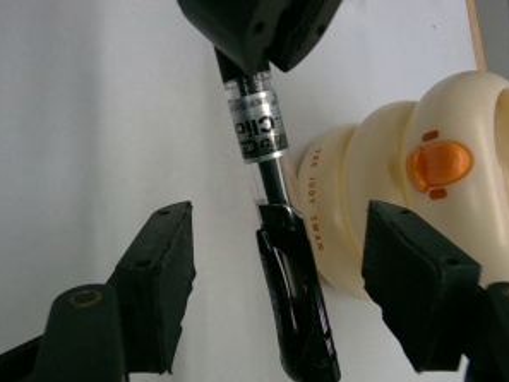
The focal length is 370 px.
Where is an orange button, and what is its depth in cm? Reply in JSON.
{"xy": [439, 163], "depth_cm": 13.3}
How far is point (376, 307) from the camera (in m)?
0.234
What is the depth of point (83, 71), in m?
0.149
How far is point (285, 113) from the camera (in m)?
0.215
